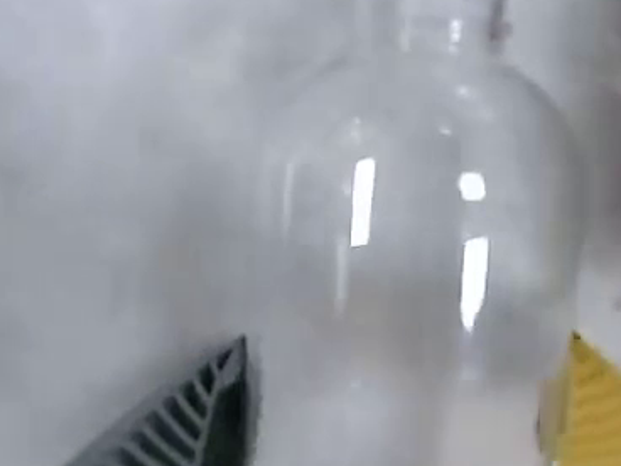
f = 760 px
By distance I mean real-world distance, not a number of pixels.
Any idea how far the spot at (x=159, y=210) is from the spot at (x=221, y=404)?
It comes to 3.5 cm.
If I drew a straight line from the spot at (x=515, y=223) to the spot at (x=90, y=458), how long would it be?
Roughly 7.9 cm.
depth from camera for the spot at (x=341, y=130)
Around 12.8 cm.
